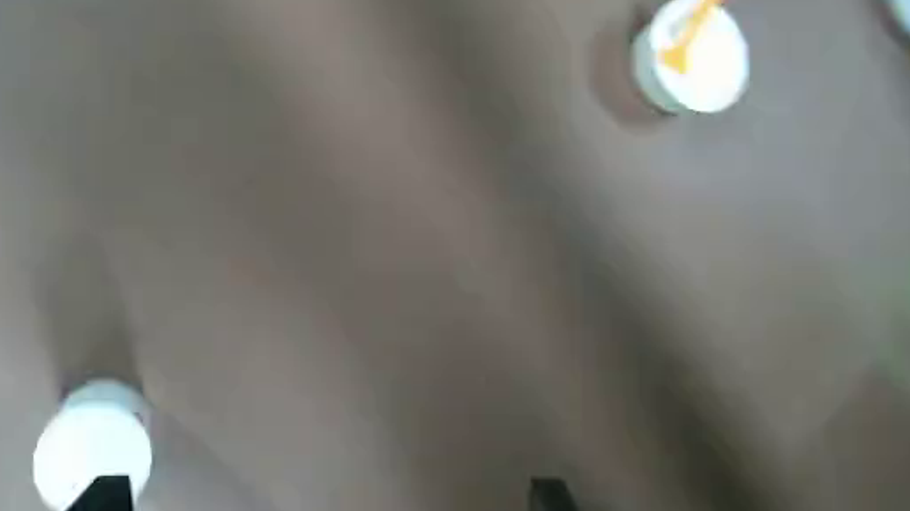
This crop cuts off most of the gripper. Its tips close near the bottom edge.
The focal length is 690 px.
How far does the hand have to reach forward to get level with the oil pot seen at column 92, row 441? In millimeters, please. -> Around 219 millimeters
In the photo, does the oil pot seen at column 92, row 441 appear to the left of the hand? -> Yes
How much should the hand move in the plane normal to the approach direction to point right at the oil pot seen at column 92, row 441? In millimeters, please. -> Left by 153 millimeters / down by 77 millimeters
